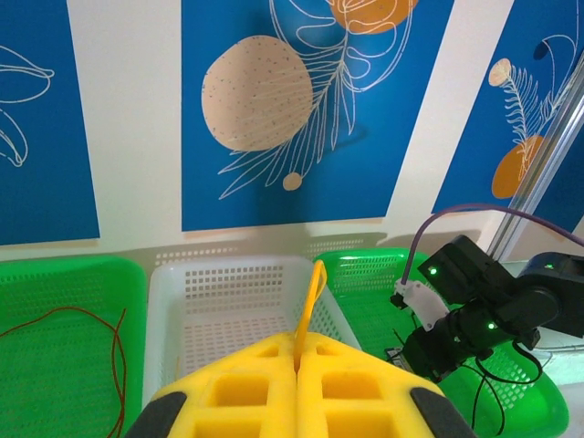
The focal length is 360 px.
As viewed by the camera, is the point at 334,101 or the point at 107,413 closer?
the point at 107,413

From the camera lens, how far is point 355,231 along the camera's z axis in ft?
2.477

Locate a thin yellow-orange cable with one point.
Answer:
(312, 296)

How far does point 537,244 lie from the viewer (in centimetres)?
87.8

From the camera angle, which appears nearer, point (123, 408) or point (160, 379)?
point (160, 379)

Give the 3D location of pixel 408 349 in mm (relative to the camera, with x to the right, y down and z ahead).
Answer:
(161, 183, 498)

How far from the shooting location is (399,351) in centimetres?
60.7

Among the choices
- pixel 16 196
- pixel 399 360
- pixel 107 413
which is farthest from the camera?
pixel 399 360

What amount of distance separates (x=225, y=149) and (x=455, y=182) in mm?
517

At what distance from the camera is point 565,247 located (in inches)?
32.35

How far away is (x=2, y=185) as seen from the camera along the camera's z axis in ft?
1.547

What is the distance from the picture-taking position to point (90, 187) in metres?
0.514

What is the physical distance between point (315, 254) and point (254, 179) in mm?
230

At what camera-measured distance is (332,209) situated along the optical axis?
70.0 cm

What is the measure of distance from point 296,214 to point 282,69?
26.0 centimetres

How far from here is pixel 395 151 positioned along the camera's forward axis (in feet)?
2.227

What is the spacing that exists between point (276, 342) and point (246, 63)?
489 millimetres

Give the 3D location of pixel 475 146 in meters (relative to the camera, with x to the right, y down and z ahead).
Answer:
(0.385, -0.151, 0.749)
